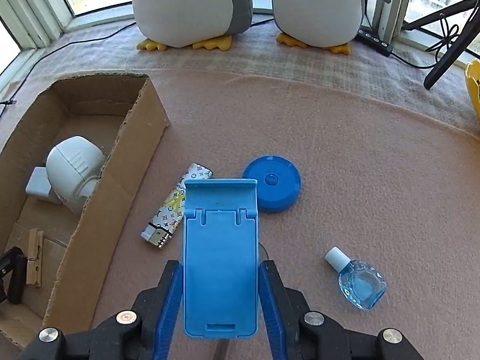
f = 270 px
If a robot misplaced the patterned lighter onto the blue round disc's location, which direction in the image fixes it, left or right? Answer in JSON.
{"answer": "left"}
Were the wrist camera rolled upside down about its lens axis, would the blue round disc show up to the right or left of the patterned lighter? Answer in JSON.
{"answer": "left"}
